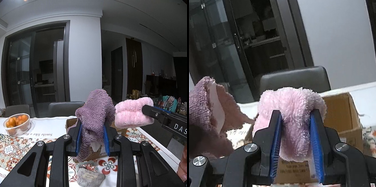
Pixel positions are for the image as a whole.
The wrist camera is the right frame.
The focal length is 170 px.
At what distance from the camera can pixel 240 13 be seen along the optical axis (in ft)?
11.77

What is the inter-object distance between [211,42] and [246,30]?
7.095 ft

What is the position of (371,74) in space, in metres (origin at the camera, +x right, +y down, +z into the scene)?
(0.843, -0.161, 1.468)

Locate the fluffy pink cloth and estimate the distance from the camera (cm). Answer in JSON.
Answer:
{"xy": [292, 122], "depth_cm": 11.2}

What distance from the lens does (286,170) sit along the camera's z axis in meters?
0.35

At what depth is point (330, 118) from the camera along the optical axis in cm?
43.4

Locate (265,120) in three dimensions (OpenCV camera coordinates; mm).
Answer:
(-12, 19, 120)

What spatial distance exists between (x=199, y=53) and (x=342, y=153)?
2282 millimetres

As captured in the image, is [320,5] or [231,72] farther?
[231,72]

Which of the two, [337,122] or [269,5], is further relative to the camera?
[269,5]

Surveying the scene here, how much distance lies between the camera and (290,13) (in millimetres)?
1492

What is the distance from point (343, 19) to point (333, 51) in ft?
1.00

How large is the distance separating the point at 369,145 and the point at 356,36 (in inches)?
47.79

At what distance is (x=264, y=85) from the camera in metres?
0.91

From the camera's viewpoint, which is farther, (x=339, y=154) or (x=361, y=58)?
(x=361, y=58)

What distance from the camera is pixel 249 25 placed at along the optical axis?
376.4 cm

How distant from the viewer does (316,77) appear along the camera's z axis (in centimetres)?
79.7

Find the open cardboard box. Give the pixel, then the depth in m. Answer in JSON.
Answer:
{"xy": [344, 116], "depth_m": 0.425}

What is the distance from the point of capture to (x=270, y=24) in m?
3.67
